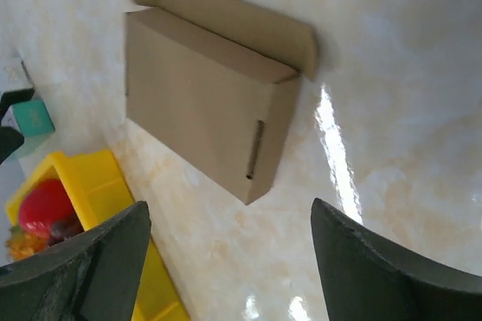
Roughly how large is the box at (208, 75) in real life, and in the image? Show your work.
Physical size ≈ 10.7 cm
Endpoints: (178, 153), (237, 0)
Size in the image = sqrt((237 - 178)^2 + (153 - 0)^2) = 164 px
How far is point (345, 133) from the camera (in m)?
0.181
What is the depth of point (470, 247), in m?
0.158
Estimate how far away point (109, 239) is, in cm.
9.9
